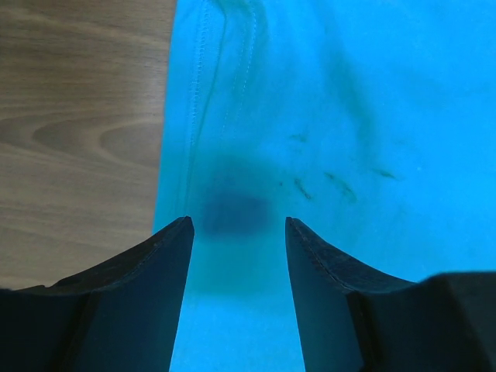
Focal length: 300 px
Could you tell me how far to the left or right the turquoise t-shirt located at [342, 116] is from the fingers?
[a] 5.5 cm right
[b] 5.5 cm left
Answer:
a
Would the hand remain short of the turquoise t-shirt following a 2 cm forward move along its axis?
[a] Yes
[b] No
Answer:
a
